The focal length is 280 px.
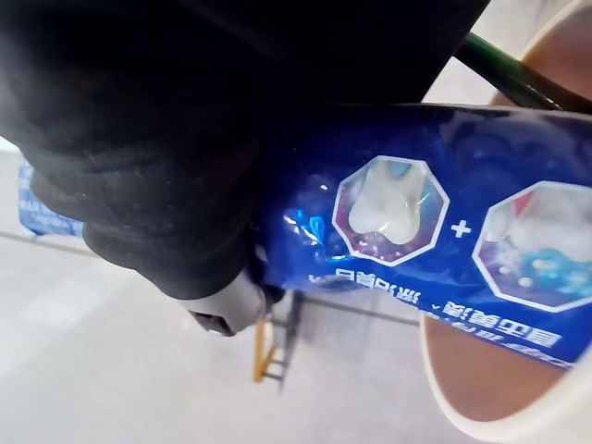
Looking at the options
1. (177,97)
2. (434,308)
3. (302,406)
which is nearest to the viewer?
(177,97)

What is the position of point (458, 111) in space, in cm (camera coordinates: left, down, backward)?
(-4.2, -3.0, -6.9)

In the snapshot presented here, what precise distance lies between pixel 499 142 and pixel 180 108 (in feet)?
0.223

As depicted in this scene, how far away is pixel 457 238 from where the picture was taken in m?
0.067

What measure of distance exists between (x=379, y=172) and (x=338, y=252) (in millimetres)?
24

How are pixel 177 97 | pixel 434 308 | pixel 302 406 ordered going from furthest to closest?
pixel 302 406, pixel 434 308, pixel 177 97

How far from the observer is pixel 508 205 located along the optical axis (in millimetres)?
62

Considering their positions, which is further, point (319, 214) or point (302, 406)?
point (302, 406)

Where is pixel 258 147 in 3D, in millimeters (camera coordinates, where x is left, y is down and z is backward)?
(8, -21, -69)

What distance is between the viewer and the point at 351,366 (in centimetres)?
52.6

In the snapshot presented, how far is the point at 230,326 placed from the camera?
0.338 feet

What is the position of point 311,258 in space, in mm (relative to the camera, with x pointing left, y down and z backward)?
(-6, 8, -83)

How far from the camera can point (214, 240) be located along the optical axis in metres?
0.072

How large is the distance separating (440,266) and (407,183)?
0.073 ft

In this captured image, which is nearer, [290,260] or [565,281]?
[565,281]

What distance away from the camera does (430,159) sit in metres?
0.068

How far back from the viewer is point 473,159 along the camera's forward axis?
2.52 inches

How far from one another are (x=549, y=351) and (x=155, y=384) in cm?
75.9

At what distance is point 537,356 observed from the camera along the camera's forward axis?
2.64 inches

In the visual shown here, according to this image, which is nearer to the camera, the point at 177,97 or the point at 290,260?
the point at 177,97

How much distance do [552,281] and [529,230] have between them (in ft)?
0.041

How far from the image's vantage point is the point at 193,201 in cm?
6.0

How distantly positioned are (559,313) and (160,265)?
94 mm
